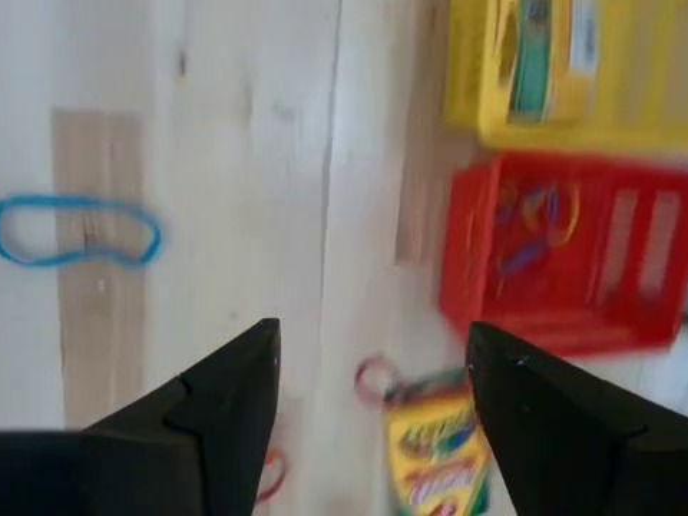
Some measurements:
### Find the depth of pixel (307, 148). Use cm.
Approximately 24.6 centimeters.

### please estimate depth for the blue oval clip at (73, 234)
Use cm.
Depth: 21.5 centimeters.

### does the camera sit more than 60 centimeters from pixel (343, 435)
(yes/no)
no

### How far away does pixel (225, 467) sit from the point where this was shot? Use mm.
About 68 millimeters from the camera.

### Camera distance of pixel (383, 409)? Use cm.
About 29.7 centimeters.

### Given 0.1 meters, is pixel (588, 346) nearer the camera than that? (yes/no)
no

